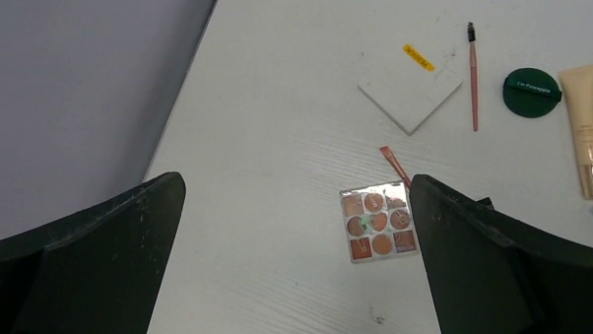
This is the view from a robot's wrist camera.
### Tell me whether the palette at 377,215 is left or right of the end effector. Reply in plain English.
For the palette at 377,215, it's right.

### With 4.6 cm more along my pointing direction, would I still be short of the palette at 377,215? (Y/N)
Y

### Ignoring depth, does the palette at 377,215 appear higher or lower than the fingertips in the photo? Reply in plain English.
The palette at 377,215 is lower in the photo.

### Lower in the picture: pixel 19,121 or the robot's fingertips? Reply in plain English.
The robot's fingertips are lower in the picture.

